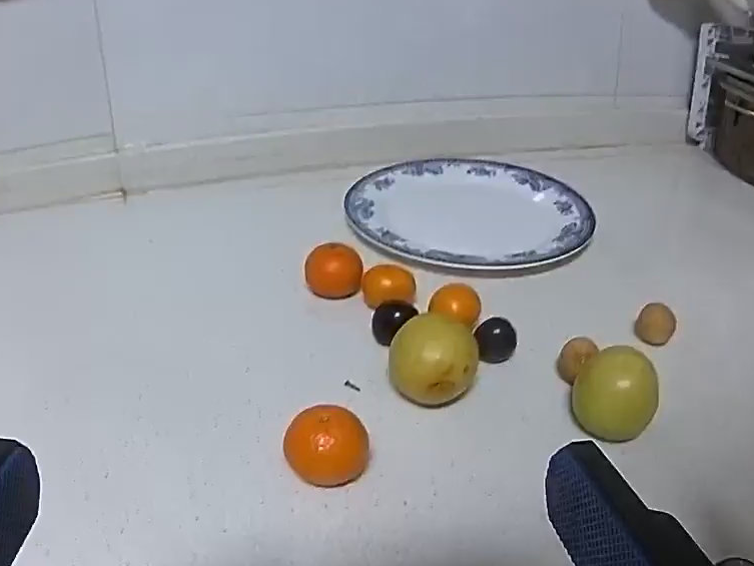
[request] How far into the scene is the blue-and-white plate at (475, 215), counting from the camera?
[reply] 51.4 cm
[request] I'd like to know the width of the orange at (324, 441).
[reply] 3.9 cm
[request] In the actual world, the yellow-green fruit at (613, 392) is how far from the blue-and-white plate at (475, 215)?
[reply] 26.6 cm
